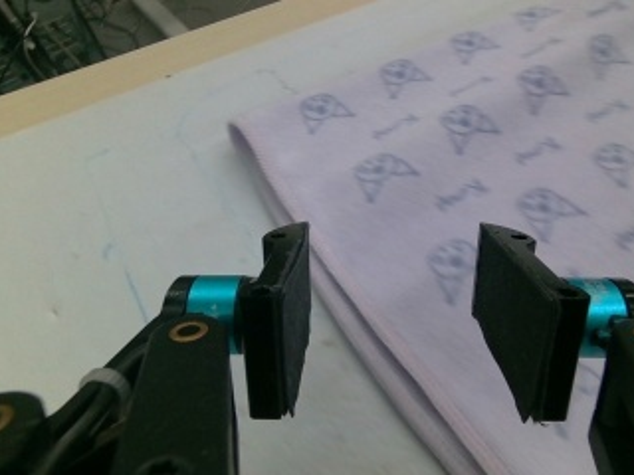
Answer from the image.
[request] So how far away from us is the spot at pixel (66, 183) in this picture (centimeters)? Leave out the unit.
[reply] 24.0
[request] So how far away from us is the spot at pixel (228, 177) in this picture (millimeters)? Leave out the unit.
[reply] 230
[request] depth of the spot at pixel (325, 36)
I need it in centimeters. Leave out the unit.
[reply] 29.7
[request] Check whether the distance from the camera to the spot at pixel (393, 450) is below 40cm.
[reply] yes
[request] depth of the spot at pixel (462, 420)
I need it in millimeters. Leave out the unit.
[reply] 151
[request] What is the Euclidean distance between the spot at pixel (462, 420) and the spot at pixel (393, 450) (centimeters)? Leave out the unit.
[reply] 2.7
